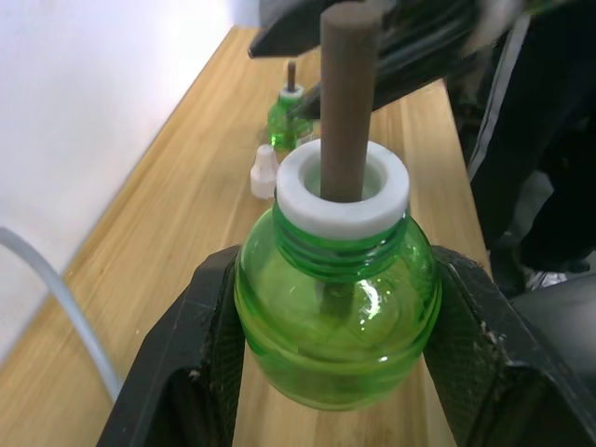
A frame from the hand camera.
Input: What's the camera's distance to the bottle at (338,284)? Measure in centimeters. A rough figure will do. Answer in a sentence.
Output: The bottle at (338,284) has a depth from the camera of 7 cm.
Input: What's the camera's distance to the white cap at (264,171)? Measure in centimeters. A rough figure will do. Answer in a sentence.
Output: The white cap at (264,171) has a depth from the camera of 27 cm.
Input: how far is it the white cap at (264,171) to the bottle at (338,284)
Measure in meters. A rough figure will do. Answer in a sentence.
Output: Between the white cap at (264,171) and the bottle at (338,284), the distance is 0.21 m.
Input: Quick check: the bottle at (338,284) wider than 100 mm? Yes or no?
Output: no
